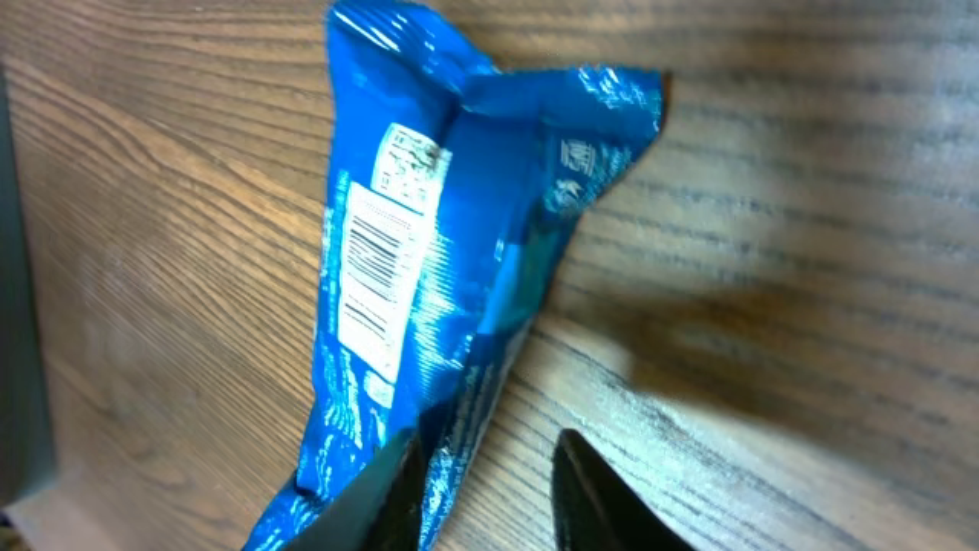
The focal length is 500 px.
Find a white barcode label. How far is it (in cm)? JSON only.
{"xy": [389, 222], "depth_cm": 10.5}
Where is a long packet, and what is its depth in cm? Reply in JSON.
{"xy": [481, 150], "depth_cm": 9.5}
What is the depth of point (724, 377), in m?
0.098
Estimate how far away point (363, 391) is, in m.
0.120
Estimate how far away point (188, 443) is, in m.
0.224
